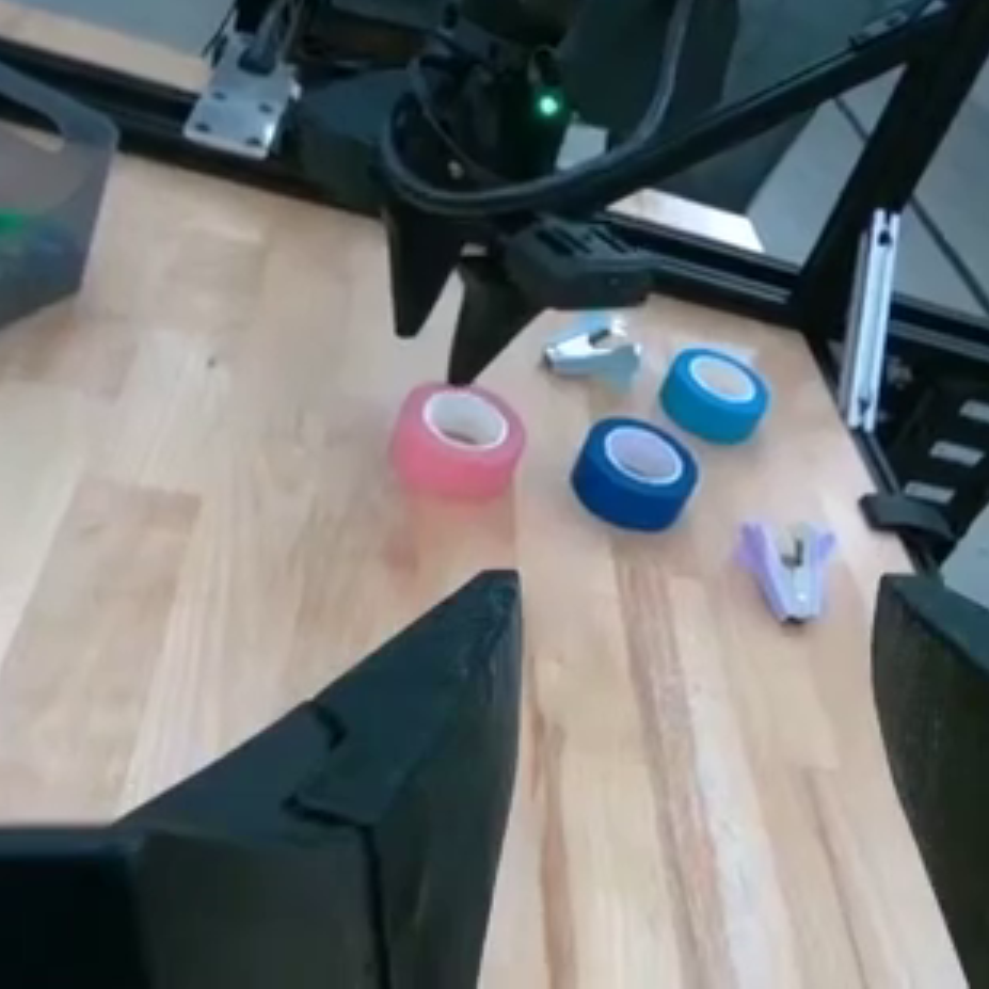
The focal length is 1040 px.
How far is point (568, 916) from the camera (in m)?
0.346
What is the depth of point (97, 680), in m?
0.353
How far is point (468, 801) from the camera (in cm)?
8.2
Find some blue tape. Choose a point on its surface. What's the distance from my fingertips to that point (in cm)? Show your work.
Where the fingertips would meet: at (690, 605), depth: about 11.0 cm
Blue tape: at (638, 472), depth: about 51.4 cm
Forward = object depth - fingertip depth = 51.4 - 11.0 = 40.4 cm
Right of the fingertips: about 1.2 cm
Down from the fingertips: about 0.5 cm
Straight-line distance = sqrt(forward^2 + right^2 + down^2) = sqrt(40.4^2 + 1.2^2 + 0.5^2) = 40.4 cm
